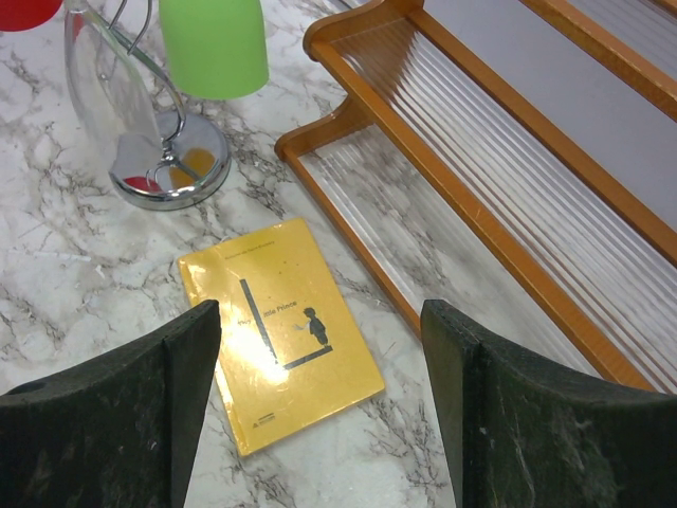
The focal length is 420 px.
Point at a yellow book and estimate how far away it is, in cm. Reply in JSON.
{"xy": [294, 364], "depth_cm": 40.8}
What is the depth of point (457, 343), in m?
0.107
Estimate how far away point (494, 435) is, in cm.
8.4
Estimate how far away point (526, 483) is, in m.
0.074
